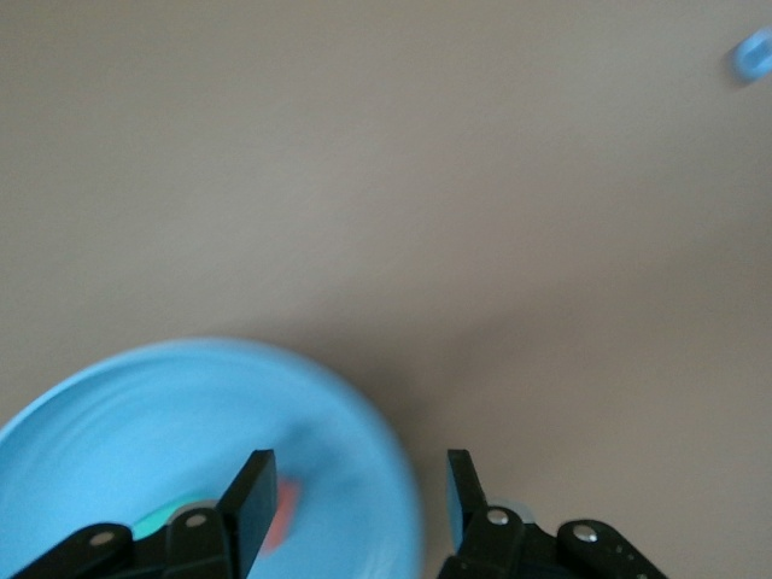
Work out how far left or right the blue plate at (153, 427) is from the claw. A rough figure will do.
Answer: Left 101mm.
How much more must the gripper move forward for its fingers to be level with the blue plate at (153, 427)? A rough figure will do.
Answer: 53mm.
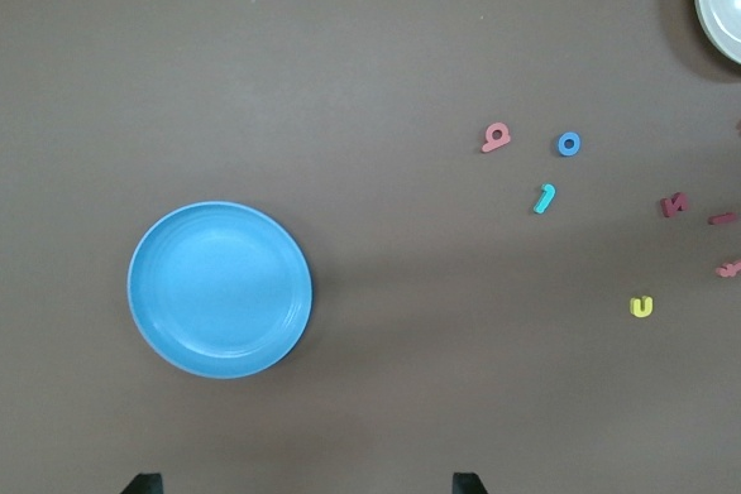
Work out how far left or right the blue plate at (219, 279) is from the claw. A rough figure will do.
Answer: Left 125mm.
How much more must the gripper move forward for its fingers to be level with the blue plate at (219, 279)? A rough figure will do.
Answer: 386mm.
